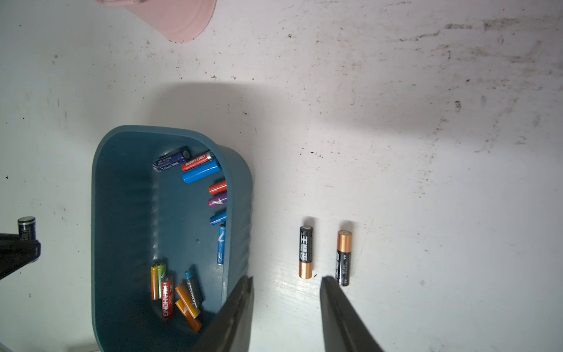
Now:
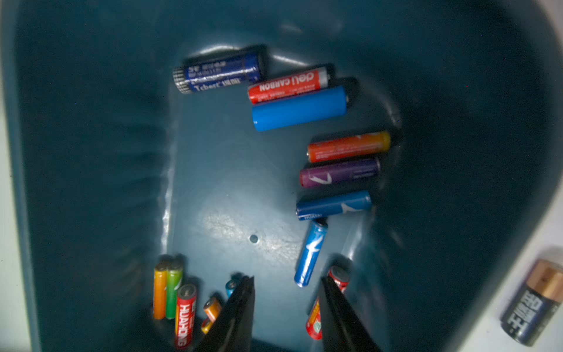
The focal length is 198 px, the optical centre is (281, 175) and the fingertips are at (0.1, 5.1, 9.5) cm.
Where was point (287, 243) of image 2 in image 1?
[210, 240]
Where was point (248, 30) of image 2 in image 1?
[179, 141]
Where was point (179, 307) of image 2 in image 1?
[162, 288]
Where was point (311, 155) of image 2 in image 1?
[210, 190]
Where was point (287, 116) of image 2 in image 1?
[197, 174]
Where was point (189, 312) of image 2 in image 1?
[168, 291]
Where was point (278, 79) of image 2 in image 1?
[192, 159]
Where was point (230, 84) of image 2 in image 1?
[175, 165]
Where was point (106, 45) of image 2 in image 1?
[123, 162]
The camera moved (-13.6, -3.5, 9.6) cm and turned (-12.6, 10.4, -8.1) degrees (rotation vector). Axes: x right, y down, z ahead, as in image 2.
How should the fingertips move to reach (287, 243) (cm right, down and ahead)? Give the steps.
Match in image 1: (210, 240)
Lens distortion: small
With the camera's turn undone = (210, 240) rotated by (12.6, -10.4, 8.1) degrees = (164, 184)
Disparity in x = 164 - 287 = -123 px
Pixels from centre = 164 - 281 = -117 px
Depth = (focal length * move right - pixels from centre * move ahead) / disparity = (198 * (-13.6) - (-117) * 9.6) / (-123) = (-2692.8 - (-1123.2)) / (-123) = -1569.6 / (-123) = 12.8 cm
Right of the camera ~ 0.4 cm
Down from the camera ~ 4.1 cm
From the fingertips = (right, down, depth) - fingertips = (0.4, 4.1, 12.8) - (0.1, 5.1, 9.5) = (0.3, -1.0, 3.3) cm
Would the fingertips close on that exact spot? no
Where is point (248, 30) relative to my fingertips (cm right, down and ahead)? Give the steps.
Match in image 1: (179, 141)
Lens distortion: small
With the camera's turn undone = (179, 141) rotated by (12.6, -10.4, 8.1) degrees = (128, 65)
Disparity in x = 128 - 248 = -120 px
Pixels from centre = 128 - 281 = -153 px
Depth = (focal length * move right - pixels from centre * move ahead) / disparity = (198 * (-13.6) - (-153) * 9.6) / (-120) = (-2692.8 - (-1468.8)) / (-120) = -1224 / (-120) = 10.2 cm
Right of the camera ~ -1.7 cm
Down from the camera ~ -7.0 cm
From the fingertips = (right, down, depth) - fingertips = (-1.7, -7.0, 10.2) - (0.1, 5.1, 9.5) = (-1.8, -12.1, 0.7) cm
Would the fingertips close on that exact spot? no
